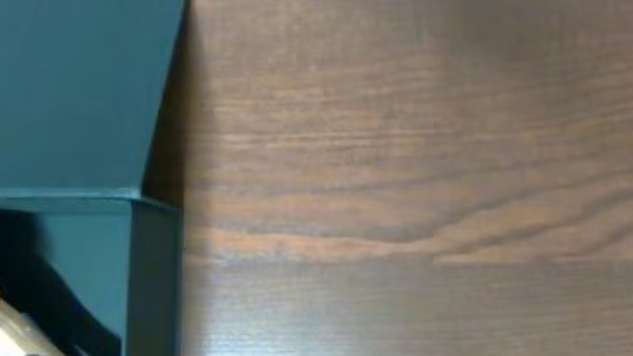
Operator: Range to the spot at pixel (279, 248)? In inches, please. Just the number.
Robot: 15
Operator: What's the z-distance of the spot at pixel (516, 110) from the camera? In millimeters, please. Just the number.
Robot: 378
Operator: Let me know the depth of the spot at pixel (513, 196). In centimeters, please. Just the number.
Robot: 37
